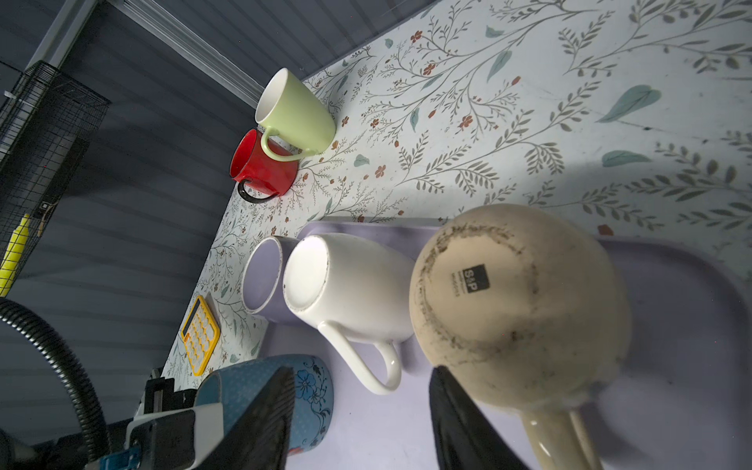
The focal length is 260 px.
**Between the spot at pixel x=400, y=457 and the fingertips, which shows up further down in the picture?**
The spot at pixel x=400, y=457

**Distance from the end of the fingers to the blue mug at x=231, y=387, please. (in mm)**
177 mm

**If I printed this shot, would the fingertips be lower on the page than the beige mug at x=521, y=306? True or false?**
True

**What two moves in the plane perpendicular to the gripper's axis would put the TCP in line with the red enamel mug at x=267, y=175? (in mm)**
152 mm left / 34 mm down

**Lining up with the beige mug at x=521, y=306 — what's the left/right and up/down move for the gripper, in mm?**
64 mm right / 15 mm up

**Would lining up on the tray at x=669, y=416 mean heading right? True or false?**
True

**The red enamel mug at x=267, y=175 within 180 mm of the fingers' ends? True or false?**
False

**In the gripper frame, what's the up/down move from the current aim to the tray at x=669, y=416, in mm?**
44 mm down

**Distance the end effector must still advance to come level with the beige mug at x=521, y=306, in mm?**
18 mm

